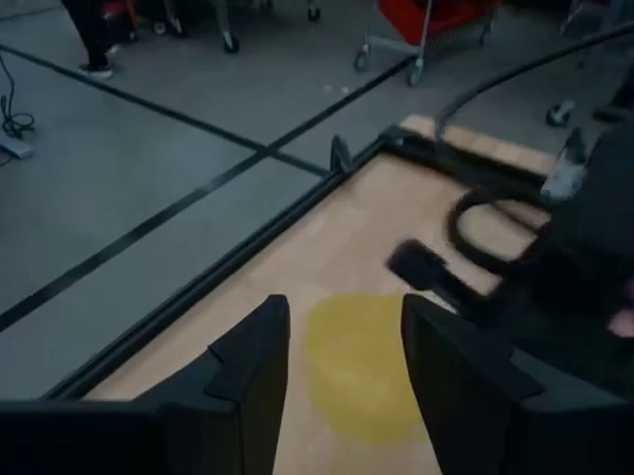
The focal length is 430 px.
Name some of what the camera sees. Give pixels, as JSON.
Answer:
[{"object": "yellow bowl", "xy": [354, 356]}]

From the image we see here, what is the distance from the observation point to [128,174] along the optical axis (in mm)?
2059

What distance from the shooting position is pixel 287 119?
8.281 feet

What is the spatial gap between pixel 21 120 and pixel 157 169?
1001 millimetres

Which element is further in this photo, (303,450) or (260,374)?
(303,450)

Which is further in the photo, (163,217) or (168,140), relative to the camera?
(168,140)

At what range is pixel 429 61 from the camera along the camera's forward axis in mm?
3279

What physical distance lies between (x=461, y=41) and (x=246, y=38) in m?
1.83

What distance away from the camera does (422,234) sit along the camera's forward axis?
63.9 centimetres

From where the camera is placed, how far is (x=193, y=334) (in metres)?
0.50

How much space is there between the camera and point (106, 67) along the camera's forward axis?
10.020 feet

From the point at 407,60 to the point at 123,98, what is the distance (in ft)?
6.81

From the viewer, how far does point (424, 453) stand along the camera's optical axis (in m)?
0.40

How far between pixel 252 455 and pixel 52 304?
1666 mm

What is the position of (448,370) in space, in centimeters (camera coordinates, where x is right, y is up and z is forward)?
(2.4, -2.5, 8.0)

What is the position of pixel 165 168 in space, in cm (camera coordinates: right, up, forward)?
(-75.0, 34.3, 210.6)

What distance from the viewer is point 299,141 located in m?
2.32

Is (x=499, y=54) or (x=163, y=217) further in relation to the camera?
(x=499, y=54)
